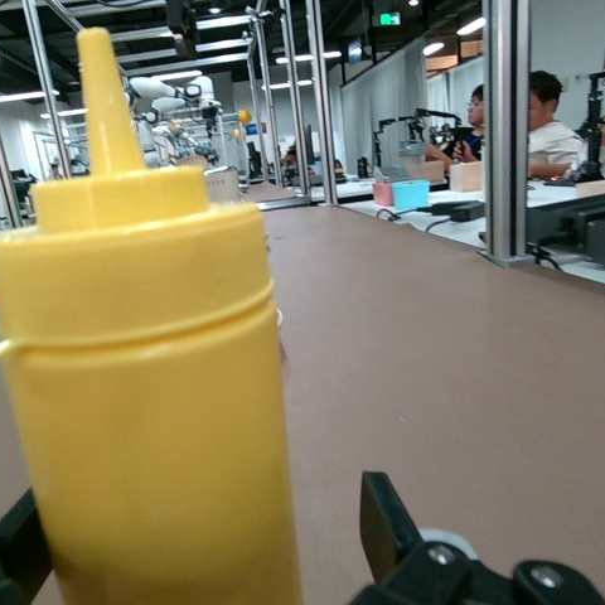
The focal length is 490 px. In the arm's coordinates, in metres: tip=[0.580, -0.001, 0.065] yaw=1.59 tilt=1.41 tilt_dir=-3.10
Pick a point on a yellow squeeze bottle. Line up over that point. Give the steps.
Yellow squeeze bottle: at (150, 380)
Where the gripper would land: below the image
Gap right in the image ≈ 0.002 m
Gap up in the image ≈ -0.061 m (as if seen from straight overhead; perspective puts the point's pixel above the landing spot)
Image right, in the arm's axes = (cos(yaw), sin(yaw)) = (cos(1.59), sin(1.59)) = (-0.019, 1.000)
Image up, in the arm's axes = (-sin(yaw), cos(yaw)) = (-1.000, -0.019)
Move = gap right × image right + gap up × image up = 0.002 × (-0.019, 1.000) + (-0.061) × (-1.000, -0.019) = (0.061, 0.003) m
New position = tip + move = (0.580, -0.001) + (0.061, 0.003) = (0.641, 0.002) m
Distance to move = √(0.061² + 0.003²) = 0.061 m
Lined up before the move (within 0.02 m)? 0.061 ≥ 0.02, so no
